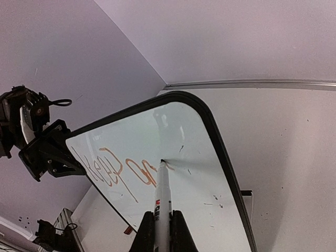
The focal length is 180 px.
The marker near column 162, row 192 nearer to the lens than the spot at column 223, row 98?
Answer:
Yes
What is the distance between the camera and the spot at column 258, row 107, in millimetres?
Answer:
I'd say 428 millimetres.
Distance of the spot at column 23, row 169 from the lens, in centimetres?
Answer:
53.2 centimetres.
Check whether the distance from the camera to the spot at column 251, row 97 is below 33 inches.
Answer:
Yes
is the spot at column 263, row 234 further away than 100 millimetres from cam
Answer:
Yes
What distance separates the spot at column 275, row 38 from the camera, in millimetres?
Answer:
Estimated at 371 millimetres.
